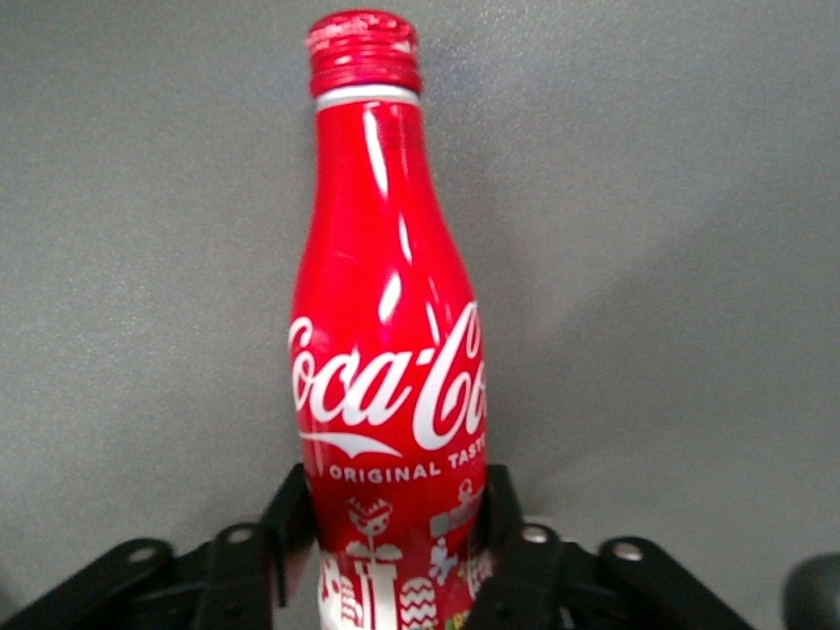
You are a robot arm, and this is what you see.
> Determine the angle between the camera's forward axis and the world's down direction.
8 deg.
